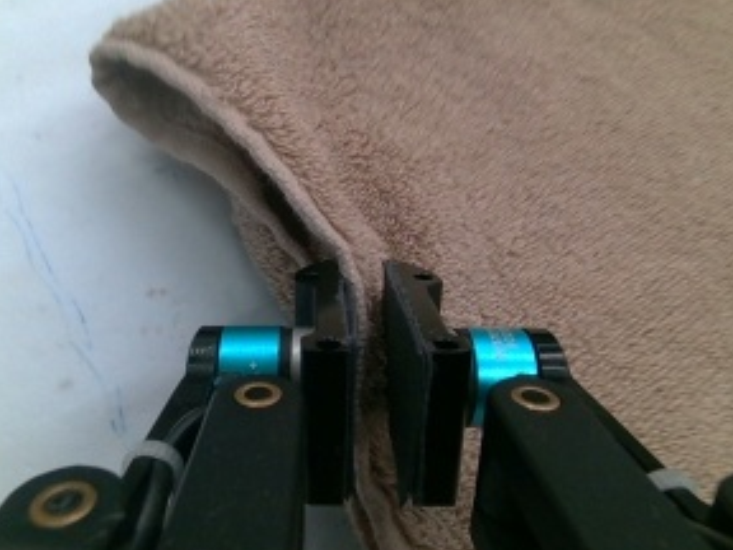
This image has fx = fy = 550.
<question>please estimate depth for the spot at x=41, y=62
Use centimeters.</question>
<answer>14.7 cm</answer>
<question>i need the depth for the spot at x=426, y=462
Use centimeters.</question>
<answer>8.0 cm</answer>
<question>distance from camera to the spot at x=316, y=431 (centimeters)?</question>
<answer>7.8 cm</answer>
<question>How far does the camera sit from the spot at x=82, y=385 (centimeters)?</question>
<answer>10.3 cm</answer>
<question>Which one's further back, the spot at x=451, y=248 or the spot at x=568, y=406?</question>
<answer>the spot at x=451, y=248</answer>
<question>Estimate the distance from the camera to the spot at x=156, y=235. Use centimeters.</question>
<answer>12.5 cm</answer>
